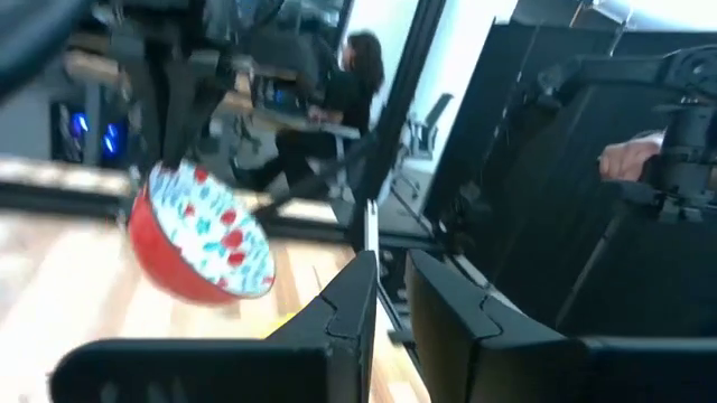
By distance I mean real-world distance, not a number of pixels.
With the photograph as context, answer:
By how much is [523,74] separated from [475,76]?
1.621ft

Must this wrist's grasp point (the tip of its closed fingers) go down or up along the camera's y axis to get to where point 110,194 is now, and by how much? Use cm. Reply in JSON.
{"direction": "up", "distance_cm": 3.9}

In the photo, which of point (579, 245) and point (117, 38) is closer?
point (117, 38)

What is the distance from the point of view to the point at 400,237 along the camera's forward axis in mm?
824

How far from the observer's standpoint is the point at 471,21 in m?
3.402

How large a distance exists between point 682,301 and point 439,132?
7.543 ft

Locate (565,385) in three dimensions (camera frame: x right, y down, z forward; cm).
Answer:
(2.2, 1.9, 3.8)

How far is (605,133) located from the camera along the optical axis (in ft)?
6.444

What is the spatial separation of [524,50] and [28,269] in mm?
2831

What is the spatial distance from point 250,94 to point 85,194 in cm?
156.9

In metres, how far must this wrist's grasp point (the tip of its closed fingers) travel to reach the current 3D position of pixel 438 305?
0.033

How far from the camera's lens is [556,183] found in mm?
2208

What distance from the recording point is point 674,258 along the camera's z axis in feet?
5.379

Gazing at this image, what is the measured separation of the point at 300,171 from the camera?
7.984ft

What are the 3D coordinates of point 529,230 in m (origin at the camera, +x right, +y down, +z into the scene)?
(1.088, 0.160, 2.338)

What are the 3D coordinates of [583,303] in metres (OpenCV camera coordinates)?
(1.221, 0.542, 1.977)

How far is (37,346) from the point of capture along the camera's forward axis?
368 mm

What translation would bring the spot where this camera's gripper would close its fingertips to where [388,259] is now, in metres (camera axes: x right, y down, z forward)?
(0.049, 0.097, 0.677)

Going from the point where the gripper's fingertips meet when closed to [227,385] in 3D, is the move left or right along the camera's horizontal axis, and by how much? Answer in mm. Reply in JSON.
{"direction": "left", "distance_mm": 23}

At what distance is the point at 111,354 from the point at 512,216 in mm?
2654

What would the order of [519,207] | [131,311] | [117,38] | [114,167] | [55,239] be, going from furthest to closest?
1. [519,207]
2. [114,167]
3. [55,239]
4. [131,311]
5. [117,38]

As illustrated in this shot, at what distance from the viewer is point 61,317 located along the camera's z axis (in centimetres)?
40.5

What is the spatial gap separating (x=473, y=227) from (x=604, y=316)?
5.157ft

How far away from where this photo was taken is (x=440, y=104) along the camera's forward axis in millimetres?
3506

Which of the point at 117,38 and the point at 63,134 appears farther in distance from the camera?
the point at 63,134

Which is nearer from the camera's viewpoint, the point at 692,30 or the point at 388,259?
the point at 388,259

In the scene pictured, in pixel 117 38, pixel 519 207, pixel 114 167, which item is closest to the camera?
pixel 117 38
